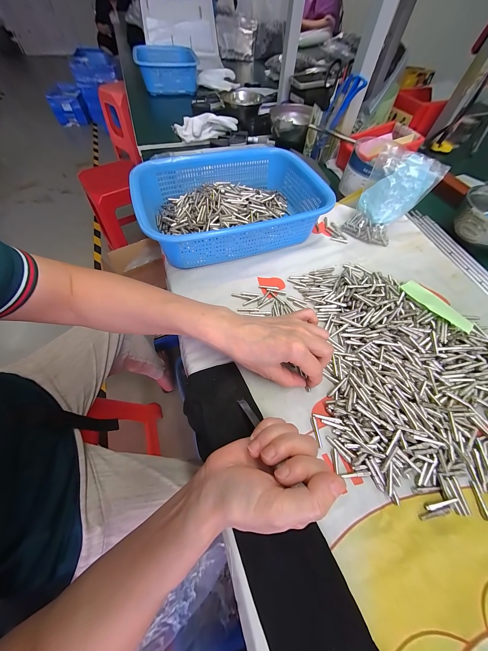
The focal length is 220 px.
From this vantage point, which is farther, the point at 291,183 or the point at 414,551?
the point at 291,183

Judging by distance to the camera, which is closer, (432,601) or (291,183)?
(432,601)

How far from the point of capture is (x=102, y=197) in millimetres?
997

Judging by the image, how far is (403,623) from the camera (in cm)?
16.1

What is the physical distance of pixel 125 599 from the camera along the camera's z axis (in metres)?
0.163

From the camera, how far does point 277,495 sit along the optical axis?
0.468 feet

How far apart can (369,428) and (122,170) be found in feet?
4.684

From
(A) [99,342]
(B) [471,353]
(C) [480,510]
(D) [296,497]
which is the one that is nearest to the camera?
(D) [296,497]

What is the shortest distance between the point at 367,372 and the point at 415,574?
16.6 centimetres

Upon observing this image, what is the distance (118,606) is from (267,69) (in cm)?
149.7

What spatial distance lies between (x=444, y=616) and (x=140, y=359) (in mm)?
773

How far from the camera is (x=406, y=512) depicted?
0.194 m

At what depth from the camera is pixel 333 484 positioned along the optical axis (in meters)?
0.143

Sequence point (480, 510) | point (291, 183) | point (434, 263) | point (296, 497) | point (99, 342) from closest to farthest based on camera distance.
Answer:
point (296, 497) → point (480, 510) → point (434, 263) → point (291, 183) → point (99, 342)

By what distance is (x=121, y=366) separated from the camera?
2.207 feet

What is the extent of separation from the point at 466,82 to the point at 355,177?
1.390 ft

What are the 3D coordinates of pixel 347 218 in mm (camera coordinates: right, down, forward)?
(190, -195, 395)

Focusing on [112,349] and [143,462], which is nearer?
[143,462]

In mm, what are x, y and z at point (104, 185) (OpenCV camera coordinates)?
(-652, -652, 1005)

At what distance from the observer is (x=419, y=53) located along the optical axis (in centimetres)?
71.3

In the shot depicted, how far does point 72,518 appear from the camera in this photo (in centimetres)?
30.5

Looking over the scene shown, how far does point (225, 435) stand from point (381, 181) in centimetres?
43.6

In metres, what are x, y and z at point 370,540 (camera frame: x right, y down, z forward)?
(0.108, 0.183, 0.183)
